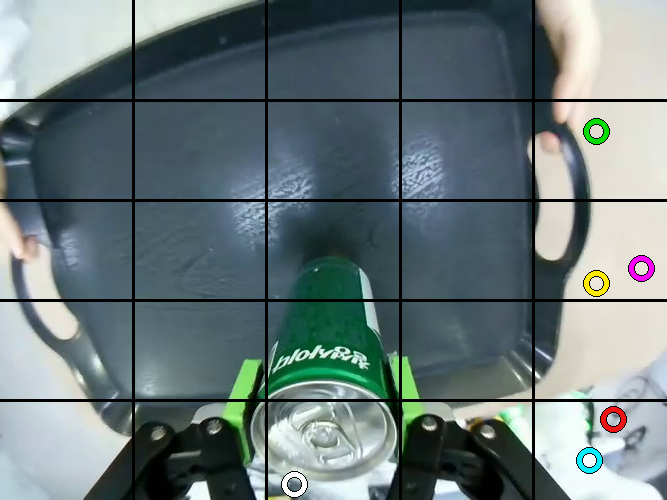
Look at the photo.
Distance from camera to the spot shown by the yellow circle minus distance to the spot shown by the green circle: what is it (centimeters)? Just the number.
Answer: 7.8
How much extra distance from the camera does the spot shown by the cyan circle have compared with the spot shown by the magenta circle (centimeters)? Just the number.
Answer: 7.5
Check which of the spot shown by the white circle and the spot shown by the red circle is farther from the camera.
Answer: spot shown by the red circle
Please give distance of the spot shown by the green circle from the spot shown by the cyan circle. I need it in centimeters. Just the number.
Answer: 57.1
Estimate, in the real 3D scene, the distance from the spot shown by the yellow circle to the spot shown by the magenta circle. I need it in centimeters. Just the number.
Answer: 9.3
